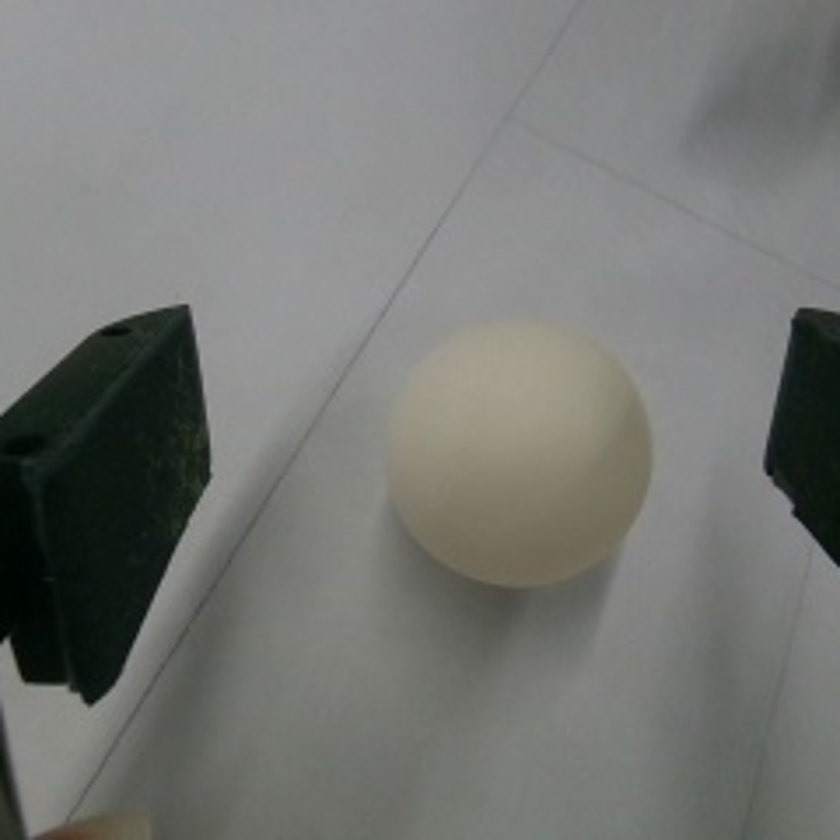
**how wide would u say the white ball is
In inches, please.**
1.5 inches

